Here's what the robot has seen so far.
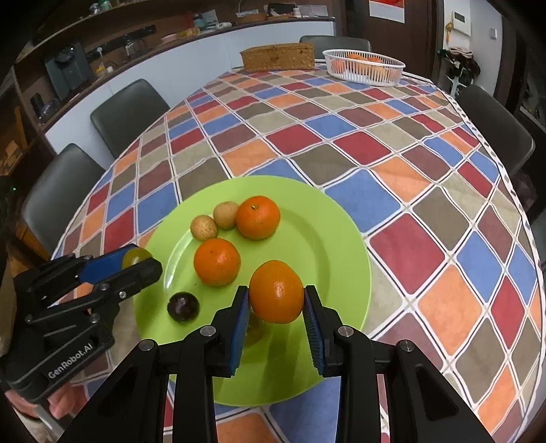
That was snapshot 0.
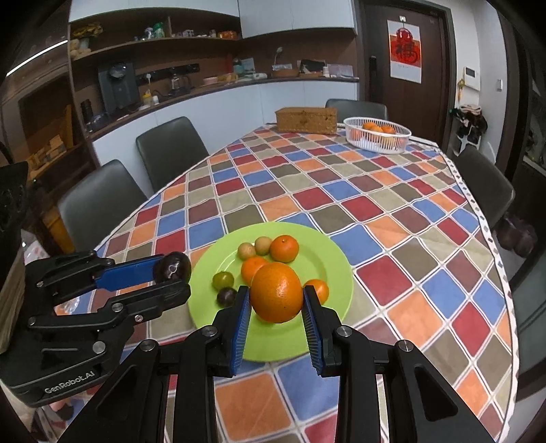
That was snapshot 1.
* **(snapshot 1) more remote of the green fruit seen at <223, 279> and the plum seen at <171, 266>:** green fruit
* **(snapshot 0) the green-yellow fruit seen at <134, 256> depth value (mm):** 131
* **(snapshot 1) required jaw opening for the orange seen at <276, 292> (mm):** 28
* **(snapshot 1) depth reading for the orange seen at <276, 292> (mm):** 107
